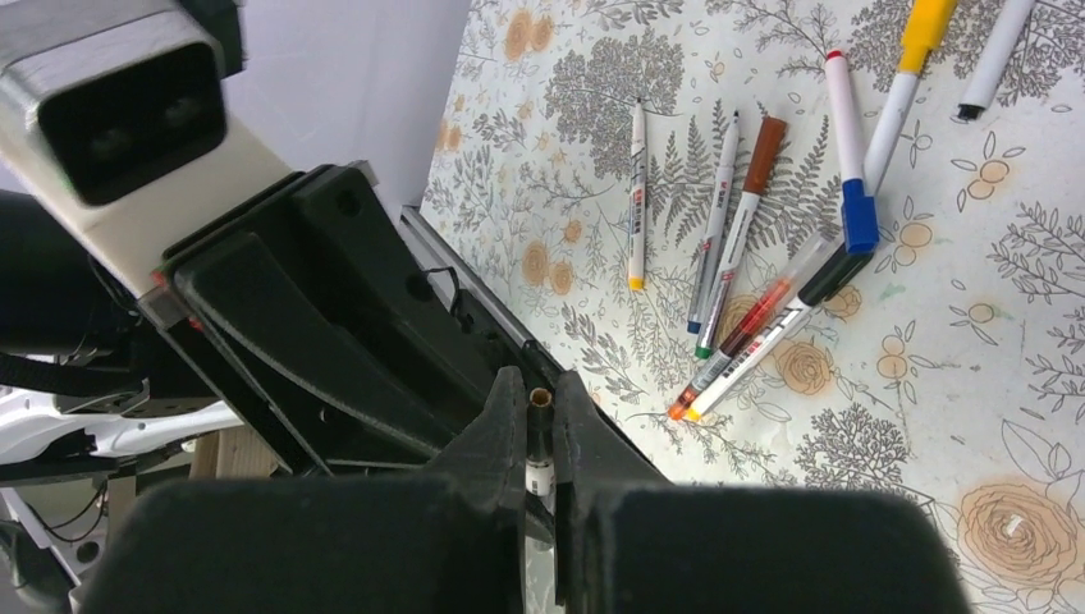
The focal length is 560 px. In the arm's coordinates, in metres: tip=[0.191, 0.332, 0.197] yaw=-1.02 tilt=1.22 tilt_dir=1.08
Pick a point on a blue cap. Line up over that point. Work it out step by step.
Blue cap: at (860, 218)
Where the gripper would land: (875, 363)
Gap right in the image ≈ 0.005 m (measured parallel to the ground, though from here the point appears left of the landing spot)
Gap up in the image ≈ 0.066 m
Image right, in the arm's axes = (cos(yaw), sin(yaw)) = (cos(-1.02), sin(-1.02)) = (0.523, -0.852)
Image up, in the arm's axes = (-sin(yaw), cos(yaw)) = (0.852, 0.523)
Move = gap right * image right + gap up * image up = 0.005 * (0.523, -0.852) + 0.066 * (0.852, 0.523) = (0.059, 0.030) m
Goal = tip + move = (0.191, 0.332) + (0.059, 0.030) = (0.250, 0.362) m
Distance to move = sqrt(0.059^2 + 0.030^2) = 0.066 m
Lined up before moving (within 0.02 m)? 0.066 >= 0.02, so no
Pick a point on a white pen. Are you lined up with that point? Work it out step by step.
White pen: at (710, 246)
Where the gripper would land: (875, 363)
Gap right in the image ≈ -0.087 m
Gap up in the image ≈ 0.067 m
Image right, in the arm's axes = (cos(yaw), sin(yaw)) = (cos(-1.02), sin(-1.02)) = (0.523, -0.852)
Image up, in the arm's axes = (-sin(yaw), cos(yaw)) = (0.852, 0.523)
Move = gap right * image right + gap up * image up = -0.087 * (0.523, -0.852) + 0.067 * (0.852, 0.523) = (0.012, 0.109) m
Goal = tip + move = (0.191, 0.332) + (0.012, 0.109) = (0.203, 0.441) m
Distance to move = sqrt(0.012^2 + 0.109^2) = 0.110 m
Lined up (within 0.02 m)? 0.110 >= 0.02, so no
